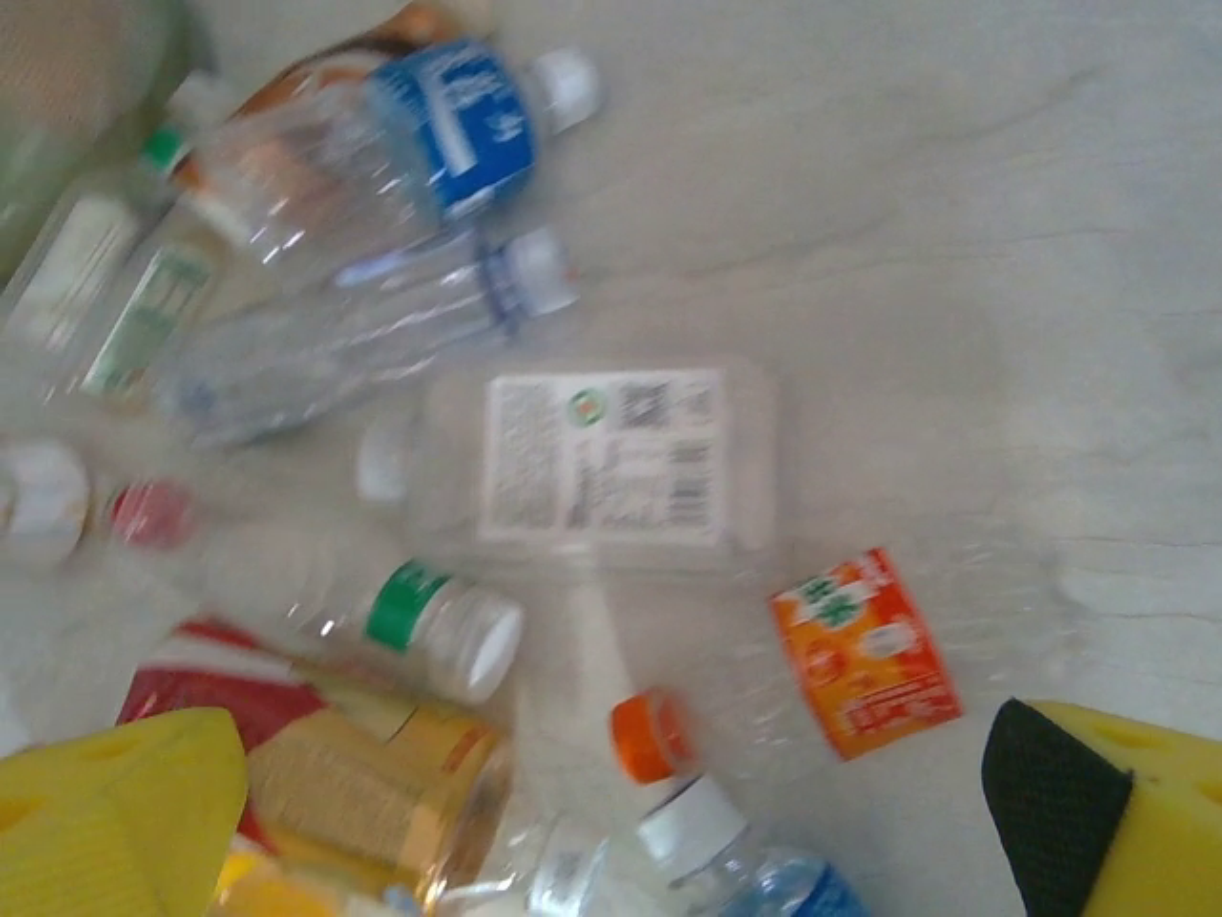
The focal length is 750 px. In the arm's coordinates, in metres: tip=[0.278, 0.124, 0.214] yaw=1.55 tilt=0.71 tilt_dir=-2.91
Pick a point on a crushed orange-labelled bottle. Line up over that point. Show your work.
Crushed orange-labelled bottle: pixel (862, 650)
Spot straight below the gripper: (723, 667)
Offset right in the picture: about 0.046 m
Offset up in the picture: about 0.007 m
Picture right, in the arm's axes = (cos(yaw), sin(yaw)) = (cos(1.55), sin(1.55)) = (0.021, 1.000)
Picture up, in the arm's axes = (-sin(yaw), cos(yaw)) = (-1.000, 0.021)
Move = offset right * picture right + offset up * picture up = 0.046 * (0.021, 1.000) + 0.007 * (-1.000, 0.021) = (-0.006, 0.046) m
Target = tip + move = (0.278, 0.124) + (-0.006, 0.046) = (0.272, 0.170) m
Length of the move = sqrt((-0.006)^2 + 0.046^2) = 0.046 m
Already lined up (within 0.02 m)? 0.046 >= 0.02, so no
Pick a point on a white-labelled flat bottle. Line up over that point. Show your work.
White-labelled flat bottle: pixel (611, 459)
Spot straight below the gripper: (723, 667)
Offset right in the picture: about -0.031 m
Offset up in the picture: about 0.071 m
Picture right, in the arm's axes = (cos(yaw), sin(yaw)) = (cos(1.55), sin(1.55)) = (0.021, 1.000)
Picture up, in the arm's axes = (-sin(yaw), cos(yaw)) = (-1.000, 0.021)
Move = offset right * picture right + offset up * picture up = -0.031 * (0.021, 1.000) + 0.071 * (-1.000, 0.021) = (-0.072, -0.030) m
Target = tip + move = (0.278, 0.124) + (-0.072, -0.030) = (0.206, 0.094) m
Length of the move = sqrt((-0.072)^2 + (-0.030)^2) = 0.078 m
Already lined up (within 0.02 m)? 0.078 >= 0.02, so no
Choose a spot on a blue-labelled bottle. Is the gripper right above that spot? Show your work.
Blue-labelled bottle: pixel (449, 125)
Spot straight below the gripper: (723, 667)
Offset right in the picture: about -0.090 m
Offset up in the picture: about 0.201 m
Picture right, in the arm's axes = (cos(yaw), sin(yaw)) = (cos(1.55), sin(1.55)) = (0.021, 1.000)
Picture up, in the arm's axes = (-sin(yaw), cos(yaw)) = (-1.000, 0.021)
Move = offset right * picture right + offset up * picture up = -0.090 * (0.021, 1.000) + 0.201 * (-1.000, 0.021) = (-0.203, -0.086) m
Target = tip + move = (0.278, 0.124) + (-0.203, -0.086) = (0.075, 0.038) m
Length of the move = sqrt((-0.203)^2 + (-0.086)^2) = 0.220 m
Lined up (within 0.02 m)? 0.220 >= 0.02, so no
